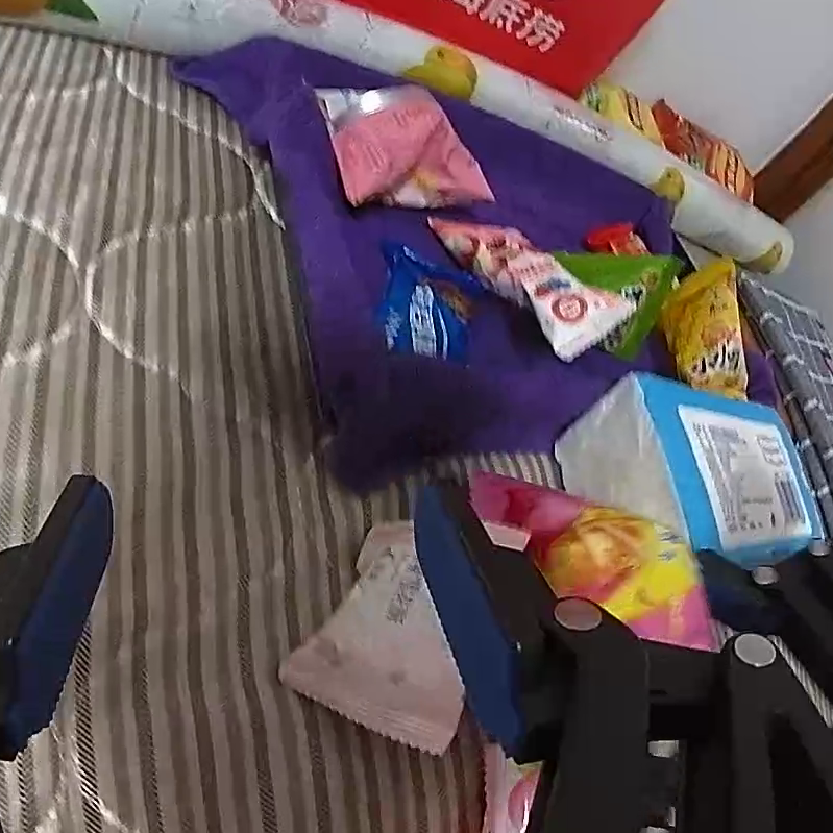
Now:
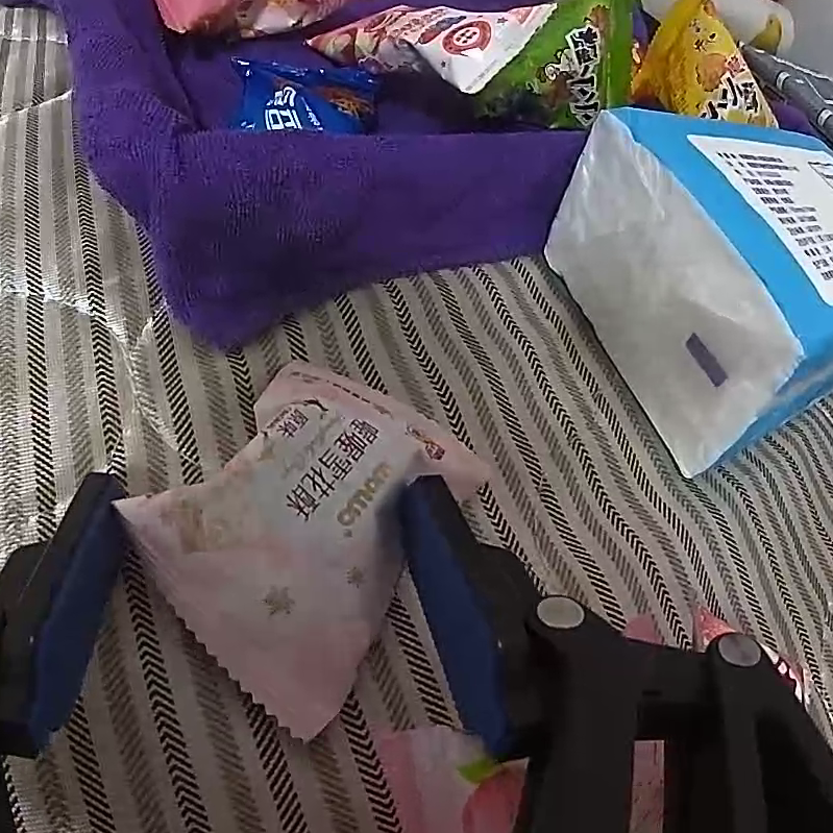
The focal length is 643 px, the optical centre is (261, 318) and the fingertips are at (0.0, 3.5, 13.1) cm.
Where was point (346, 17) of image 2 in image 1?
[468, 216]
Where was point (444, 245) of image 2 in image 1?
[500, 438]
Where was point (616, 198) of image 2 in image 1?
[617, 438]
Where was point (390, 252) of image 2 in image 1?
[467, 441]
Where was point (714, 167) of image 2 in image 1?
[687, 436]
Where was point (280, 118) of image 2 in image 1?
[420, 318]
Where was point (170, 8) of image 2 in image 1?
[347, 174]
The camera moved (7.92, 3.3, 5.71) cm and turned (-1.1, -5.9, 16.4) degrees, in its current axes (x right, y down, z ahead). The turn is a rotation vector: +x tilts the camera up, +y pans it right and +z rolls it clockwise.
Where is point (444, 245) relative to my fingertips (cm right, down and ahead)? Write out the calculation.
Same point in image 1: (500, 438)
Lens distortion: too large to triangulate
Depth ≈ 17.4 cm
Right of the camera ≈ 5.1 cm
Down from the camera ≈ -2.1 cm
Offset = (right, down, depth) − fingertips = (5.1, -2.1, 17.4) − (0.0, 3.5, 13.1) = (5.1, -5.6, 4.3) cm
Would closing now pinch that exact spot? no
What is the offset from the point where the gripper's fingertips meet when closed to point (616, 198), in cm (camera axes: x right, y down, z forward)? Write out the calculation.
Same point in image 1: (617, 438)
Lens distortion: too large to triangulate
Depth ≈ 15.1 cm
Right of the camera ≈ 9.5 cm
Down from the camera ≈ -3.2 cm
Offset = (right, down, depth) − fingertips = (9.5, -3.2, 15.1) − (0.0, 3.5, 13.1) = (9.5, -6.7, 2.0) cm
Would closing now pinch that exact spot? no
